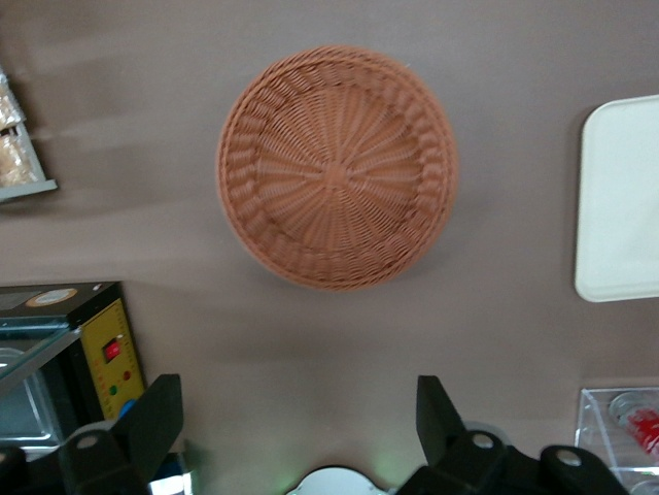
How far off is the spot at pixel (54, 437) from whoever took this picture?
approximately 57.1cm
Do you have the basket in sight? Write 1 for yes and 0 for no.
1
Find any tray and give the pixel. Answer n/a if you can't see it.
(623, 197)
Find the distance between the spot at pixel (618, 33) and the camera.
approximately 46.6cm
